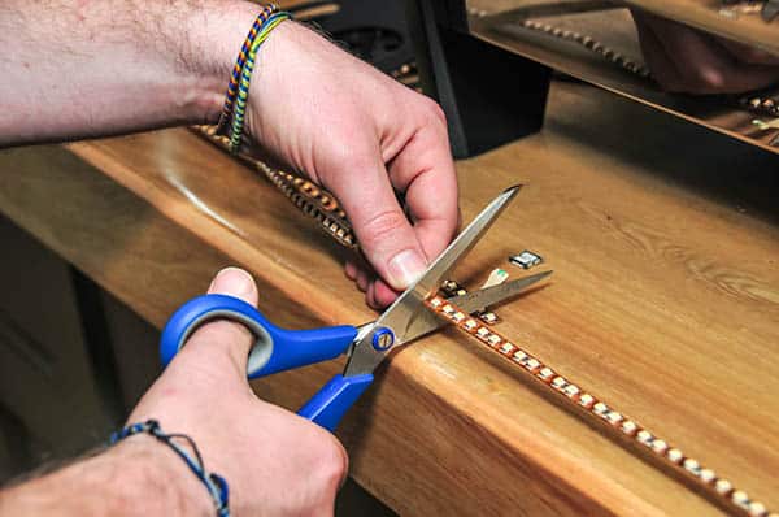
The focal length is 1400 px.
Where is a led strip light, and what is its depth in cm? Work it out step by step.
Position in the image: (510, 350)
Edges: (199, 126), (775, 516)
Apparent span = sqrt((775 - 199)^2 + (516 - 126)^2) = 696 px
Real span: about 31.2 cm
Depth = focal length * real span / apparent span = 1400 * 31.2 / 696 = 62.8 cm
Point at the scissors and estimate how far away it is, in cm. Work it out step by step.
Position in the image: (347, 338)
Edges: (164, 361), (549, 272)
Apparent span = sqrt((549 - 164)^2 + (361 - 272)^2) = 395 px
Real span: about 17.7 cm
Depth = focal length * real span / apparent span = 1400 * 17.7 / 395 = 62.7 cm
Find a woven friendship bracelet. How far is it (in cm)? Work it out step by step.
Position in the image: (247, 79)
Edges: (230, 151), (273, 14)
Apparent span = sqrt((273 - 230)^2 + (151 - 14)^2) = 144 px
Real span: about 7.3 cm
Depth = focal length * real span / apparent span = 1400 * 7.3 / 144 = 71.0 cm
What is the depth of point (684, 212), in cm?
77.2
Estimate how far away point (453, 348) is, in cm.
66.4
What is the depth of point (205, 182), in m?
0.792
